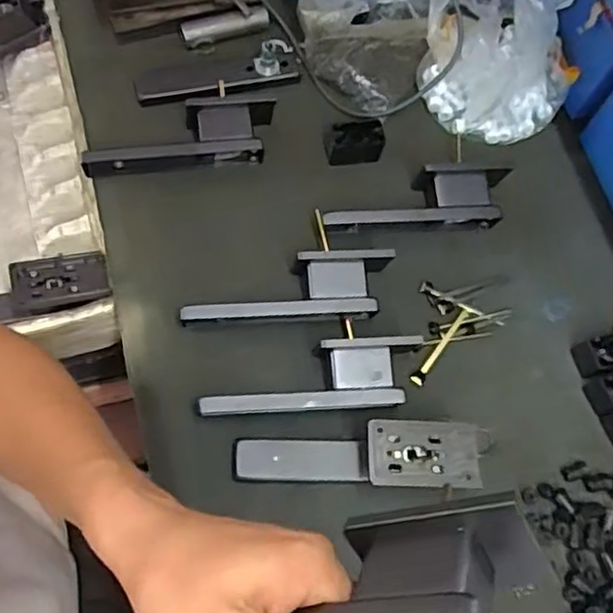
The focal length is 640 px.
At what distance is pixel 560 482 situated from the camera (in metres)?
0.548

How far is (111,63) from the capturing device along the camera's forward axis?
0.654m

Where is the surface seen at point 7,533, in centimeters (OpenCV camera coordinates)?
(-23.2, 17.6, 49.2)

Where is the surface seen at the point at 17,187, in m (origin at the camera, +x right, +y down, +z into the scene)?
(-0.318, -0.131, 0.692)

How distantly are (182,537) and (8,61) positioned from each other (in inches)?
25.39

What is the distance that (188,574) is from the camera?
280 millimetres

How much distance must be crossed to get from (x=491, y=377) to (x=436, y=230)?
0.149 meters

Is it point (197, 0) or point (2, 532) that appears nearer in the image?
point (2, 532)

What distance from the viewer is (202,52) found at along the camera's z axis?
671 millimetres

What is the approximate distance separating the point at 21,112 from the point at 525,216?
560 mm

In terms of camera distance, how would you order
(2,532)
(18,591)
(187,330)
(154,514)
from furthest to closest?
(187,330)
(2,532)
(18,591)
(154,514)

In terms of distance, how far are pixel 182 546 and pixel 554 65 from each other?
59.2 centimetres

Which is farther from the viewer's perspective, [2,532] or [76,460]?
[2,532]

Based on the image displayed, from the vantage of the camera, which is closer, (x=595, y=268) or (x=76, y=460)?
(x=76, y=460)

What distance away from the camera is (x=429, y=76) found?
26.13 inches

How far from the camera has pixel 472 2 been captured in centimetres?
62.6

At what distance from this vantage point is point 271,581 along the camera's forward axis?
27.8cm

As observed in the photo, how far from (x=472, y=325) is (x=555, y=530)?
7.11 inches

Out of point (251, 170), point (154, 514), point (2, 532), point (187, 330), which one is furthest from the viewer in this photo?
point (251, 170)

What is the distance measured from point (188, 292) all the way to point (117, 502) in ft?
0.901

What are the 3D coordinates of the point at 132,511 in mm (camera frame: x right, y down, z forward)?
(-86, 102, 316)

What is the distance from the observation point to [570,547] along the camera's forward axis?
0.522 m

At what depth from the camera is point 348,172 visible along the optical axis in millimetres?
641
